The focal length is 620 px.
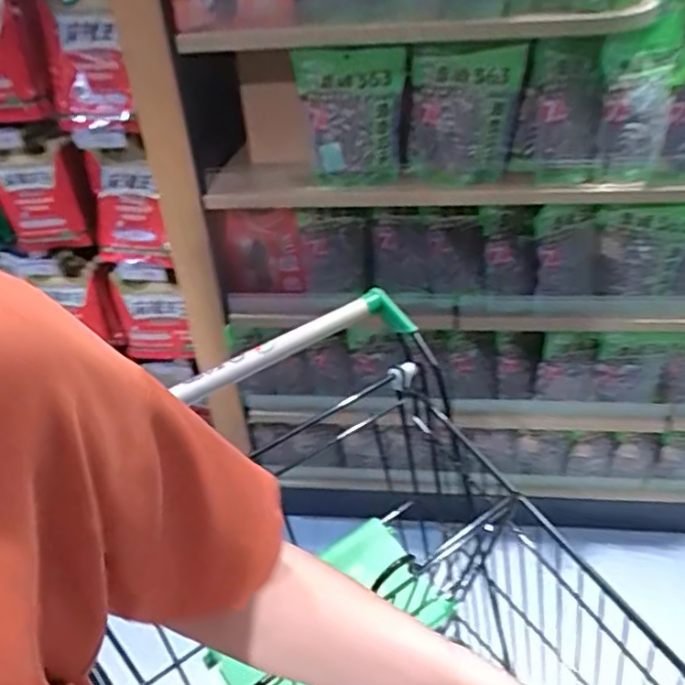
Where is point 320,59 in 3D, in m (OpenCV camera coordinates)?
(-0.036, -0.460, 1.011)

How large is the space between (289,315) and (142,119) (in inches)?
17.91

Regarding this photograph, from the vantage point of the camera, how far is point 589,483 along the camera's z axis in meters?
1.50

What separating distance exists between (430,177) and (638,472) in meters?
0.88

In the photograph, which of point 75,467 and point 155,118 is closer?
point 75,467

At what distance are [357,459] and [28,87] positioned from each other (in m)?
1.08

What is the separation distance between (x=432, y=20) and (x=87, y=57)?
0.67 metres

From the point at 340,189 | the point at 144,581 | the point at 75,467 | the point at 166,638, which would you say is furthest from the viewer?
the point at 340,189

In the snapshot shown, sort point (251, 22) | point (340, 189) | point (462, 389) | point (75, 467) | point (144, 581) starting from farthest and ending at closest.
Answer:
1. point (462, 389)
2. point (340, 189)
3. point (251, 22)
4. point (144, 581)
5. point (75, 467)

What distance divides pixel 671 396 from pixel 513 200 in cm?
58.2

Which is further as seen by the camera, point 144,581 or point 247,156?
point 247,156

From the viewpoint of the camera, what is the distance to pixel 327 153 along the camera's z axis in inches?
43.75

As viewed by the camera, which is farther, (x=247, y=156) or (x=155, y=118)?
(x=247, y=156)

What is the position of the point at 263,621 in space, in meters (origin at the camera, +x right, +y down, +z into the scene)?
(-0.050, 0.175, 0.392)

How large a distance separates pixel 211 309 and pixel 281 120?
411 millimetres

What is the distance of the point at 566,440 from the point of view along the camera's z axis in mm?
1433

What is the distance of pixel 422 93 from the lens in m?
1.08

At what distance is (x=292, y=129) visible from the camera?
1.12 m

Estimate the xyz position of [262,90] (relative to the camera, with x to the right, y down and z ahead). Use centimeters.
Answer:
(-14.5, -45.7, 112.9)

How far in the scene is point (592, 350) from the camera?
4.214 feet

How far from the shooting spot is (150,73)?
104.1 cm

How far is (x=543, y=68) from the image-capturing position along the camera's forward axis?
1.25m

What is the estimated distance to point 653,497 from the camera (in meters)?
1.49
